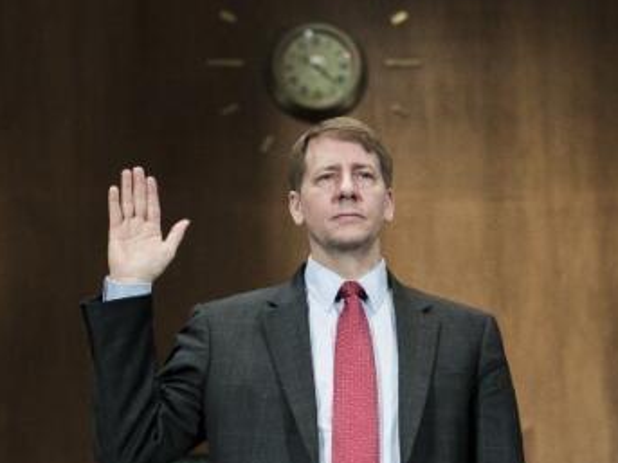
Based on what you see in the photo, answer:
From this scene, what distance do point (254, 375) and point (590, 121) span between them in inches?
190

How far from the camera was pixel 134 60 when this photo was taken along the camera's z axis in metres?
7.97

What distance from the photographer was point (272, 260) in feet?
25.5

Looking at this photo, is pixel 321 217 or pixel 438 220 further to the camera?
pixel 438 220

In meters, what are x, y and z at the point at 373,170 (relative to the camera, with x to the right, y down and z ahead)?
(0.10, -0.10, 3.42)

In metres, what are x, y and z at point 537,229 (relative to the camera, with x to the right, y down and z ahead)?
(0.85, -0.01, 7.88)

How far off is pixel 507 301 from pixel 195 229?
46.6 inches

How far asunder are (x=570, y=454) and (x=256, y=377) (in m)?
4.50

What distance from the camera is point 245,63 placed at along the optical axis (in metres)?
7.94

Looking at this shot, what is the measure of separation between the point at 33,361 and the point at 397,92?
1.68 m

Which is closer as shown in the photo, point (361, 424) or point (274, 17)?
point (361, 424)

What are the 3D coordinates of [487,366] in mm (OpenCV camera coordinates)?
(286, 217, 3391)

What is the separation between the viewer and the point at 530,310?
25.6 ft

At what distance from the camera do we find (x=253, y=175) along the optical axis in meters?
7.87

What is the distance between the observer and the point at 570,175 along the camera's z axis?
7.92m

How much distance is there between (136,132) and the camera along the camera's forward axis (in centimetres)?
791

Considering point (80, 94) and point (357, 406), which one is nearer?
point (357, 406)

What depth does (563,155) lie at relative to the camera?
7940mm

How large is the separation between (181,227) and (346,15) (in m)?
4.90

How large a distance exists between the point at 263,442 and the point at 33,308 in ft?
15.0

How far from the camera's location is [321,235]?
342cm
